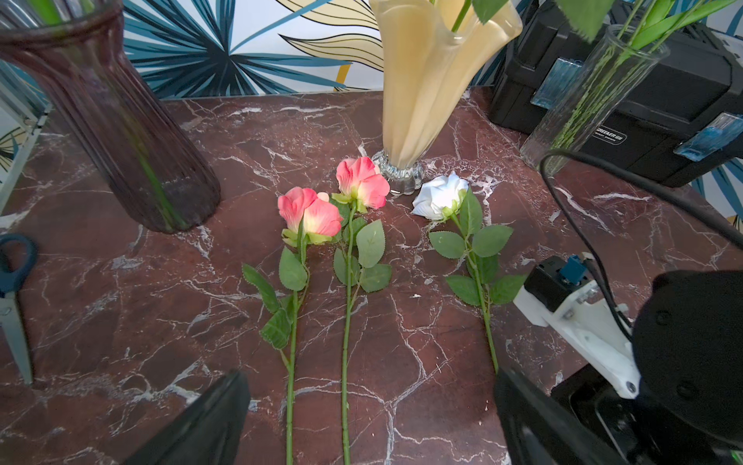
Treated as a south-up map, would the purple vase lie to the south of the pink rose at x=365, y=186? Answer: yes
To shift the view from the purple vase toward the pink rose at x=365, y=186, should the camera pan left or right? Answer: right
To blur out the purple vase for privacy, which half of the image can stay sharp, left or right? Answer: right
